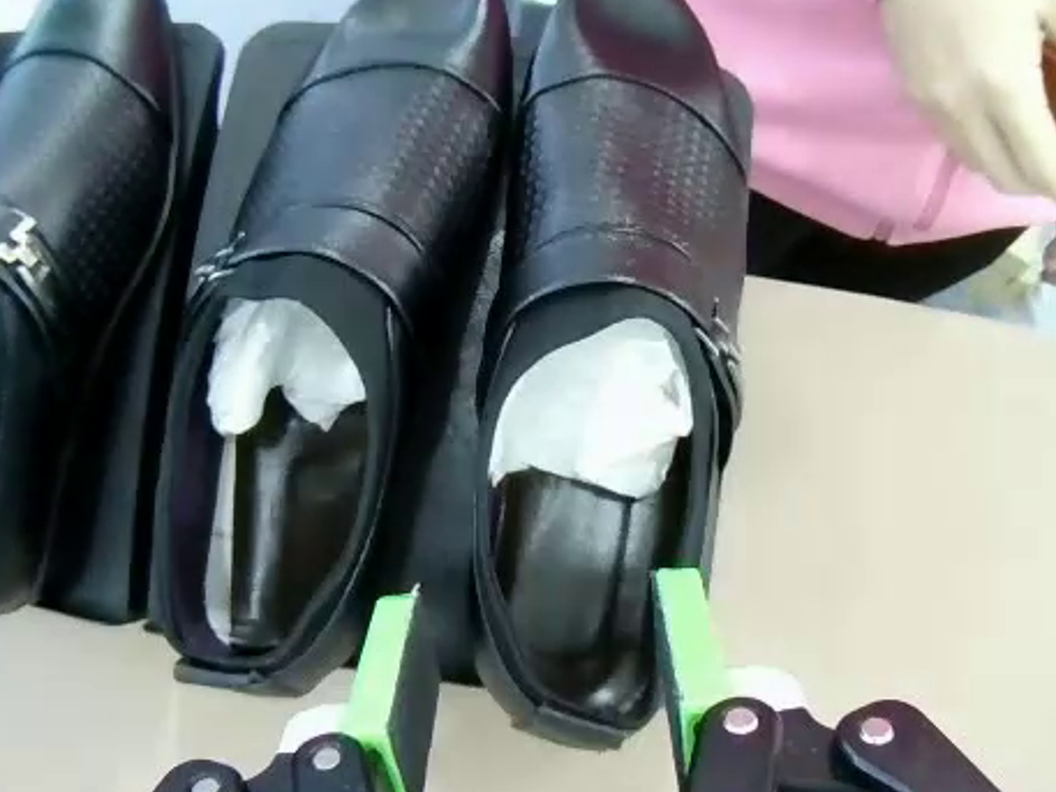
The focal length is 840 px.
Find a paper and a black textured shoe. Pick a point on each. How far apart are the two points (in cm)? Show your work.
Paper: at (599, 414), depth ≈ 21.0 cm
Black textured shoe: at (629, 195), depth ≈ 23.0 cm
Difference across the image ≈ 6.2 cm
Depth difference = 23.0 − 21.0 = 2.0 cm
Total distance = √(difference across the image² + depth difference²) = √(6.2² + 2.0²) = 6.5 cm
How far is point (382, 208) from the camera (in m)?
0.233
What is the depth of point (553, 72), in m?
0.271
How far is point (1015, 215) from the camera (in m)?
0.480
